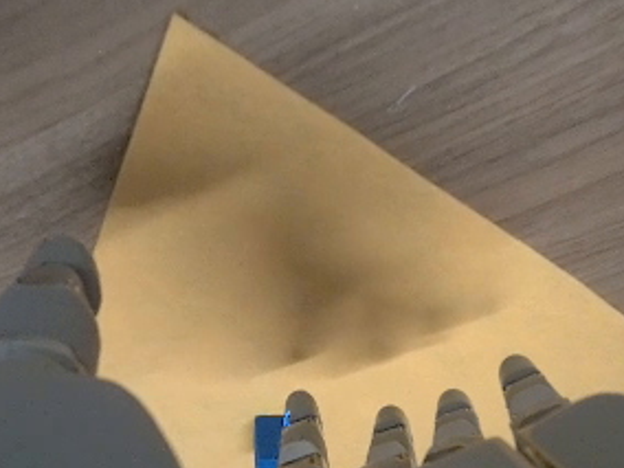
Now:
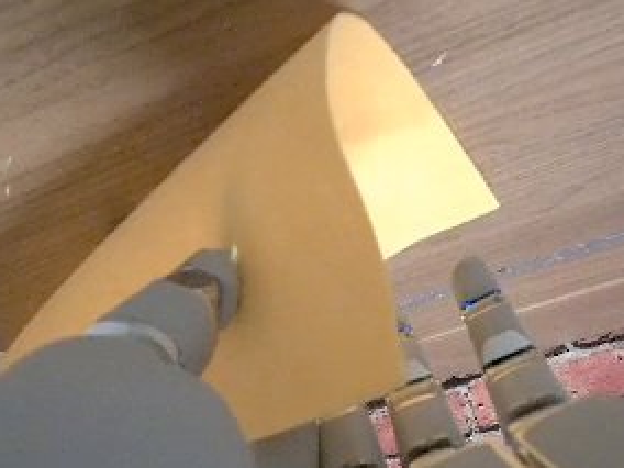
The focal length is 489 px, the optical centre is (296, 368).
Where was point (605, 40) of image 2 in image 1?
out of view
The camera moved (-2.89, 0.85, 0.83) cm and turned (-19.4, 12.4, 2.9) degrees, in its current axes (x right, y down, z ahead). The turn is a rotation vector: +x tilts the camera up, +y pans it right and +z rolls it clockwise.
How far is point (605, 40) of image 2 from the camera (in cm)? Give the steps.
Same point in image 1: out of view, so can't triangulate
Depth: about 21.9 cm
